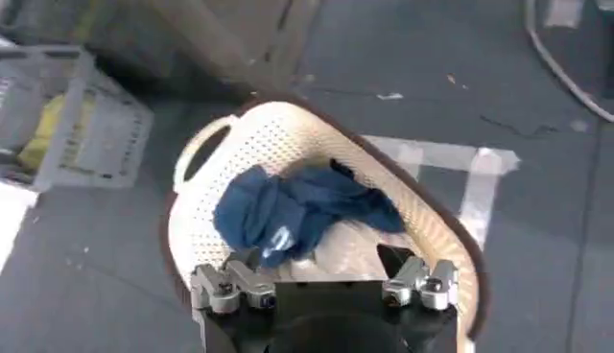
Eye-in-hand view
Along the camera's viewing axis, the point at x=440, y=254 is thirty-six centimetres out.
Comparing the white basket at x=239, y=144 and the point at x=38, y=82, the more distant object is the point at x=38, y=82.
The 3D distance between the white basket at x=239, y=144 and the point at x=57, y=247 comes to seventy-one centimetres.
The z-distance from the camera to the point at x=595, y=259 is thirty-six centimetres.
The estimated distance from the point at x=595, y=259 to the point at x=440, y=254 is eighteen centimetres.
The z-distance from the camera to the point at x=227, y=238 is forty-seven centimetres.
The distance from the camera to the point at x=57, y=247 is eighty-one centimetres.
